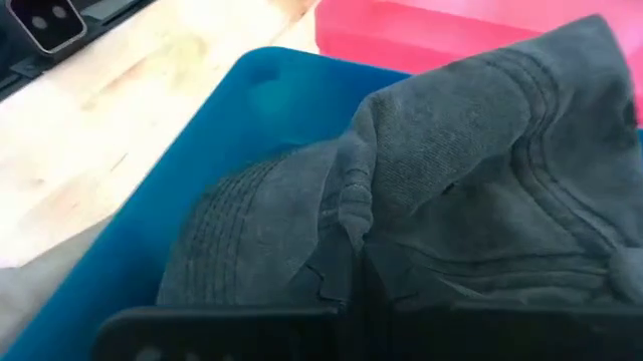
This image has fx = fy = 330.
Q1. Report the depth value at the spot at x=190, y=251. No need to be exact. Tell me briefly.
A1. The depth is 13 cm.

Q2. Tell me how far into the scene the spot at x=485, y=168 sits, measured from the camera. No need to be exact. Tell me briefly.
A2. Roughly 13 cm.

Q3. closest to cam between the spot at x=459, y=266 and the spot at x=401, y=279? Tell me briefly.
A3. It's the spot at x=401, y=279.

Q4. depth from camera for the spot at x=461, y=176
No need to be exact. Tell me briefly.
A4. About 12 cm from the camera.

